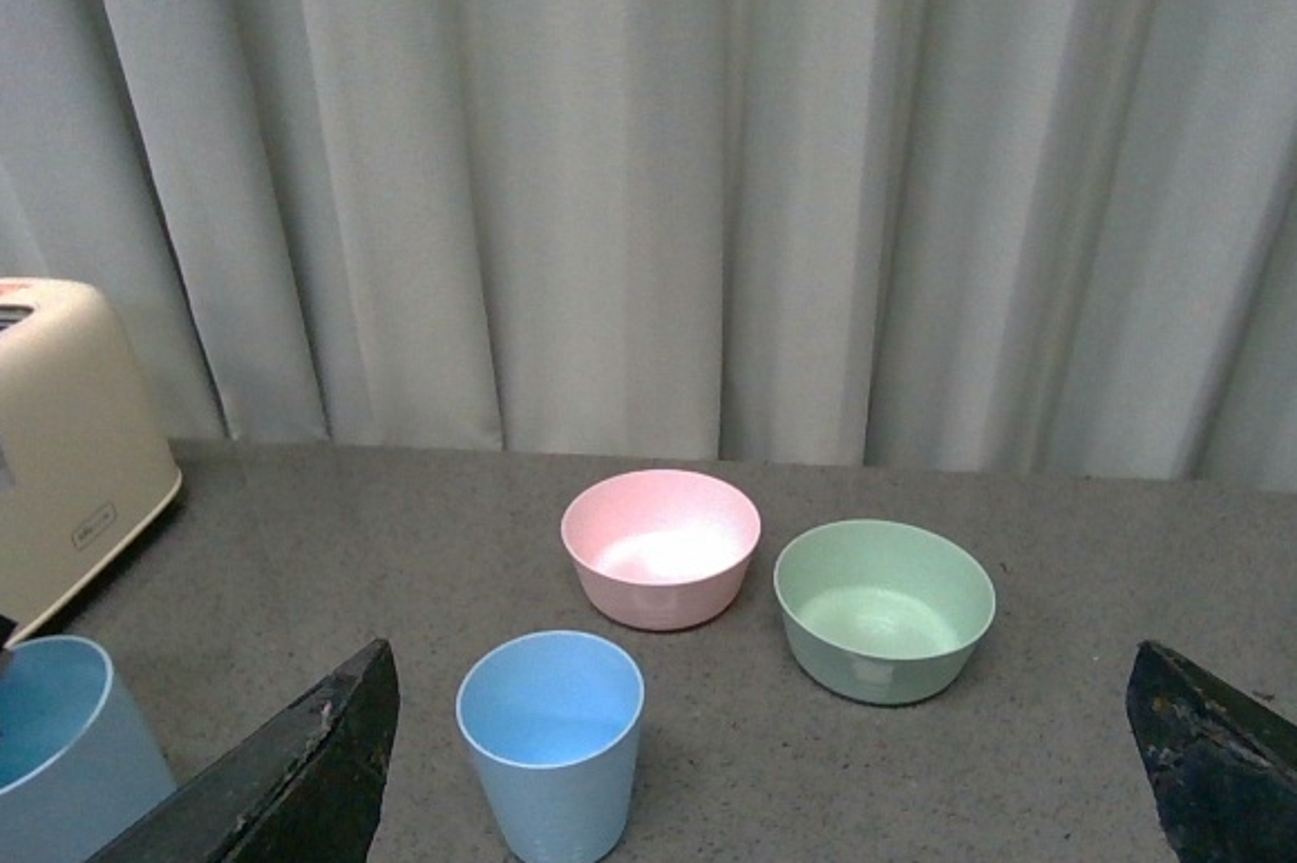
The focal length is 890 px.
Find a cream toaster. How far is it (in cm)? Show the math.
Location: (45, 457)
Edge pixels: (69, 282), (69, 604)
Size in pixels = 604 - 282 = 322 px
Physical size ~ 19.9 cm
Distance = focal length * physical size / size in pixels = 890 * 19.9 / 322 = 55.0 cm
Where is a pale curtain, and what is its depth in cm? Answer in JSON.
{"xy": [694, 186], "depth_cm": 58.6}
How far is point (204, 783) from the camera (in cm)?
7.5
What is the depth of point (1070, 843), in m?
0.395
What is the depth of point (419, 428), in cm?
69.4
